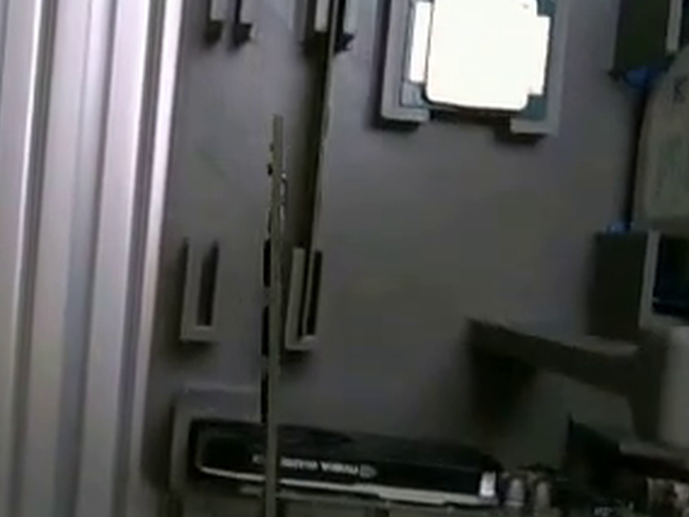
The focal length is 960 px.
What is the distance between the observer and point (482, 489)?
28.9cm

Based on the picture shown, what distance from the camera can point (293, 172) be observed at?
35.0 cm

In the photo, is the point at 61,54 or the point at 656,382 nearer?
the point at 656,382

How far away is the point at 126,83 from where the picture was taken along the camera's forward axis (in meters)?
0.347

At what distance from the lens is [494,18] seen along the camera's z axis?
351 mm

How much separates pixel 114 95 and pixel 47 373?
106 millimetres

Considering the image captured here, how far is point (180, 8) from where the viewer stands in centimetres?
35.0

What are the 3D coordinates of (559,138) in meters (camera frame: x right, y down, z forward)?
(0.078, -0.044, 0.371)

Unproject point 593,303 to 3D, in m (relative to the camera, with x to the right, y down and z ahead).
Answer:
(0.091, 0.017, 0.372)

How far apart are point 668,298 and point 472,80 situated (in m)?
0.100

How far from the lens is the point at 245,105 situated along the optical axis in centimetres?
34.7

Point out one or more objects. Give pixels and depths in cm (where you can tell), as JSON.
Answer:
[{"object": "silver processor", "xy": [487, 49], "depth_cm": 35.1}, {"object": "grey fixture tray", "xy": [429, 271], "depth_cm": 36.0}, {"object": "ram", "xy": [271, 320]}]

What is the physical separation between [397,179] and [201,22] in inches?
3.62

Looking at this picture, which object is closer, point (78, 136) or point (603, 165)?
point (78, 136)

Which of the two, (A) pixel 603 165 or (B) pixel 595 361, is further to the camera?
(A) pixel 603 165

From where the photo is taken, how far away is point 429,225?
1.182ft

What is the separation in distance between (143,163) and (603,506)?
0.633 ft

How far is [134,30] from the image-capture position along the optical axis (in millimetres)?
347
